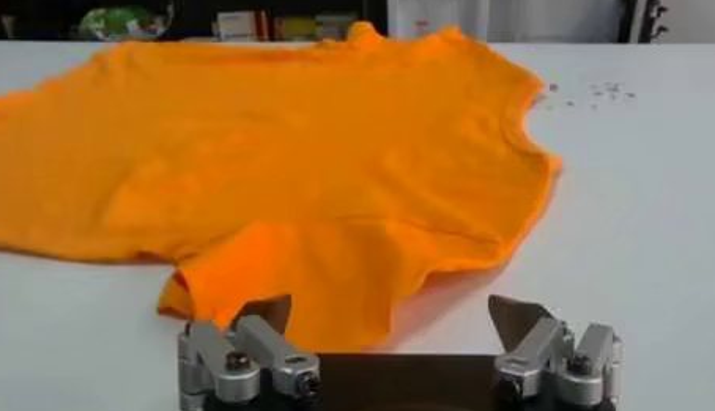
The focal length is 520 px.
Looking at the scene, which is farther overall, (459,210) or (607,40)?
(607,40)

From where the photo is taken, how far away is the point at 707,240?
0.968 ft

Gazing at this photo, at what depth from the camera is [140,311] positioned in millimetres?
276

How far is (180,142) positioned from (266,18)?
1626 mm

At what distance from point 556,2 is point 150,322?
1887mm

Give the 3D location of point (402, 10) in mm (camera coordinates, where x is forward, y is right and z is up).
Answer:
(1538, 136, 593)

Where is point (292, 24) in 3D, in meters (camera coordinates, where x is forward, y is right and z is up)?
(1.886, -0.242, 0.671)

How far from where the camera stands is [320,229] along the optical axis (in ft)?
0.925

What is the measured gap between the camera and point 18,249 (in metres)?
0.328

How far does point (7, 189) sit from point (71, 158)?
0.054 metres

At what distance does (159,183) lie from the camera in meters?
0.380

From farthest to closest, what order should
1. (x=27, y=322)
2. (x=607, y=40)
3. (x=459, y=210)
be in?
(x=607, y=40) > (x=459, y=210) > (x=27, y=322)

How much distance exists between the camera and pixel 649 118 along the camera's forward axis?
43.2 cm

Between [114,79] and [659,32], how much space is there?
1.749m

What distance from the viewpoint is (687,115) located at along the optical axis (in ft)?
1.422

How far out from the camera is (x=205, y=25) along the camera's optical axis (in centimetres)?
202.5

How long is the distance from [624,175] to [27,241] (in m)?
0.403

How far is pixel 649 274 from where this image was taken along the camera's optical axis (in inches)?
10.79

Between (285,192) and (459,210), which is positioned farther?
(285,192)

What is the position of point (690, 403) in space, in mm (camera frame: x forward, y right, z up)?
(210, 136, -81)

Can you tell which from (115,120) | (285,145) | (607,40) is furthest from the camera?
(607,40)

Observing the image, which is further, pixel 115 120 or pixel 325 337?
pixel 115 120

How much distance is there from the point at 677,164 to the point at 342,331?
0.912 ft
